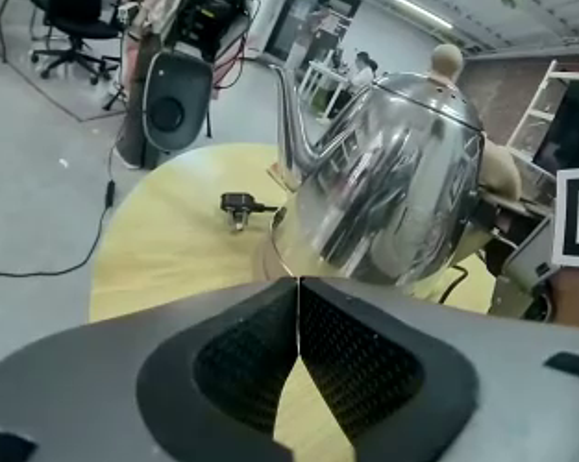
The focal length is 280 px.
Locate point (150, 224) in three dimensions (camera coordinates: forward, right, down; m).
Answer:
(0.250, -0.128, -0.001)

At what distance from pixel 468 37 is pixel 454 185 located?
583.0 cm

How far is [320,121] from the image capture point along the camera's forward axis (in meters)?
3.752

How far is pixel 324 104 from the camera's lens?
3981 mm

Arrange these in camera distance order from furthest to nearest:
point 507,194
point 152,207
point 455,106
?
point 152,207, point 507,194, point 455,106

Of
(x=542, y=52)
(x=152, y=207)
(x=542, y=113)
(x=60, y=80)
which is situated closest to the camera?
(x=152, y=207)

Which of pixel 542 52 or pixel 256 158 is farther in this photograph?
pixel 542 52

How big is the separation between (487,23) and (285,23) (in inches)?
149.33

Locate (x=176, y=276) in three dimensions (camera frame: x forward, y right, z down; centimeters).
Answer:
(22.7, -9.0, 4.0)

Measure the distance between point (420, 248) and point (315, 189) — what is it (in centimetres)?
8.5

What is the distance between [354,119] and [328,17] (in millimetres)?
5191

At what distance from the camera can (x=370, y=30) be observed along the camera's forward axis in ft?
13.264

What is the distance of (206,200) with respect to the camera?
1.016 ft

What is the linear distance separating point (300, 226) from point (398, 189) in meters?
0.078

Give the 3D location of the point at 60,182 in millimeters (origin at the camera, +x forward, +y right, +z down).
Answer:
(1039, -1014, -149)

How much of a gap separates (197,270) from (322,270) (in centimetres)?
10.7

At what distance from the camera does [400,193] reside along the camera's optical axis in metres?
0.175

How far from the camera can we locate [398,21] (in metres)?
3.914

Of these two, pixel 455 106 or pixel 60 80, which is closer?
pixel 455 106

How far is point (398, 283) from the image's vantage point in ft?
0.653

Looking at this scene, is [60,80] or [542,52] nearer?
[60,80]

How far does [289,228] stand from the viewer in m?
0.225

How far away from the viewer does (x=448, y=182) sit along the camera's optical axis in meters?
0.172
